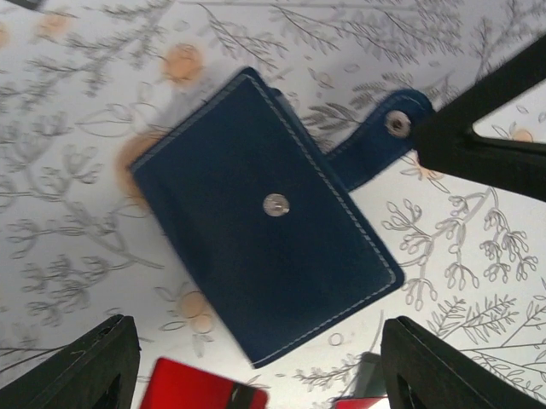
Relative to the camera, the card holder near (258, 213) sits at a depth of 15cm.
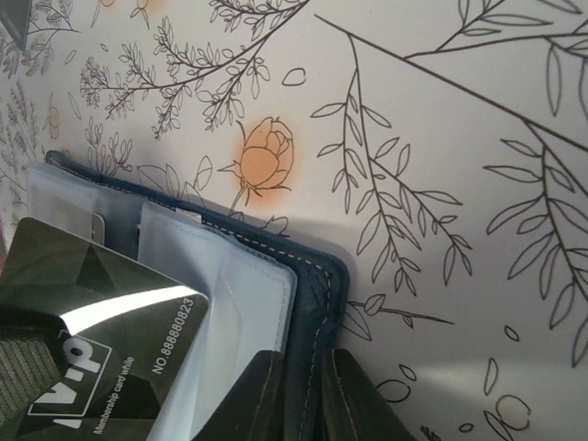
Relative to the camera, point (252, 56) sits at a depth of 10cm.
